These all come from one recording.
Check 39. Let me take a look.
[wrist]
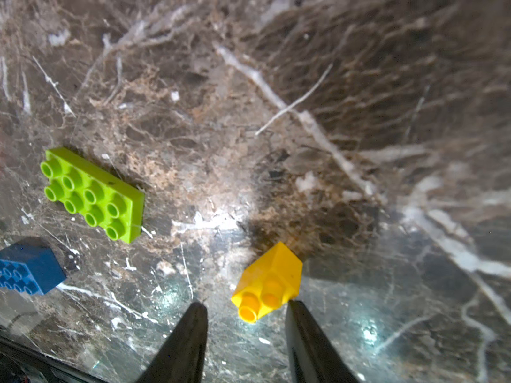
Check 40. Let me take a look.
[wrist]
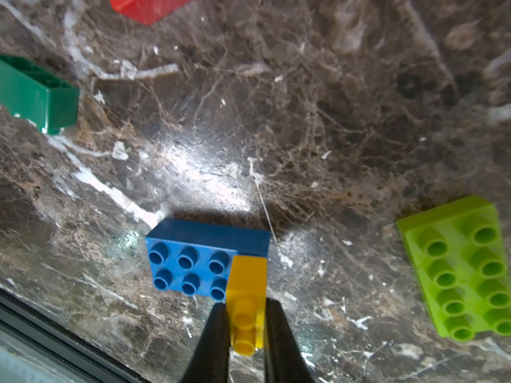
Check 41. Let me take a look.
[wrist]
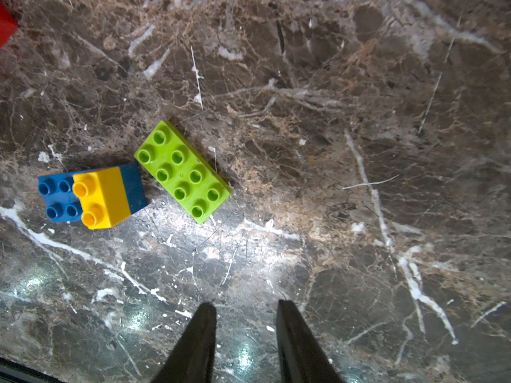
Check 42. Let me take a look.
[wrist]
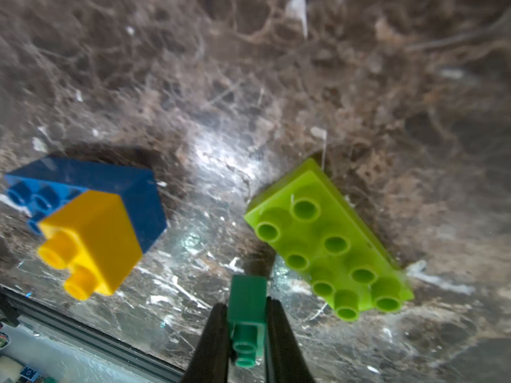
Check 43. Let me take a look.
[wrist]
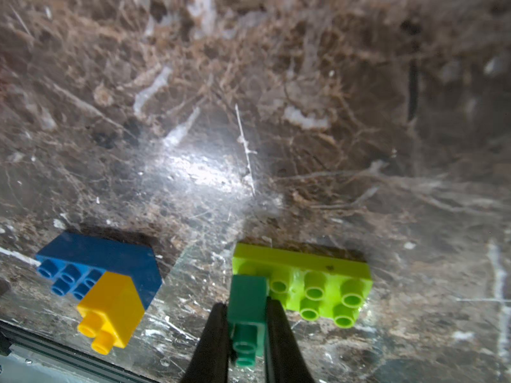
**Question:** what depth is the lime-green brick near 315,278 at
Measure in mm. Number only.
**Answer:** 98

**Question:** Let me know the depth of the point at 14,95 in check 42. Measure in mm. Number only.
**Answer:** 91

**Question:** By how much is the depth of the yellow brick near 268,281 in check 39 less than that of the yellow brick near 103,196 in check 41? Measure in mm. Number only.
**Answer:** 29

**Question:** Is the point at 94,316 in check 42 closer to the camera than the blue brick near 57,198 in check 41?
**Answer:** no

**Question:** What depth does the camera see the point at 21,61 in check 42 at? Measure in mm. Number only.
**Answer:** 81

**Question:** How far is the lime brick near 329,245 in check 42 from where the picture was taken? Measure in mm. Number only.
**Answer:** 74

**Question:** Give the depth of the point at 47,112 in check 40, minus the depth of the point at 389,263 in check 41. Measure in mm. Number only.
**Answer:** -64

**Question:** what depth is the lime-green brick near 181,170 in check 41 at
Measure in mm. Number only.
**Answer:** 143

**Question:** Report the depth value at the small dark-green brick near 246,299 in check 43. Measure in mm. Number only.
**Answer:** 90

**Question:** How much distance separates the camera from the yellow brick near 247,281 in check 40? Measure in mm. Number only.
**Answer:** 87

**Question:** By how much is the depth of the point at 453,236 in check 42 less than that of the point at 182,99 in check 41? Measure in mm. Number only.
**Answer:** 63

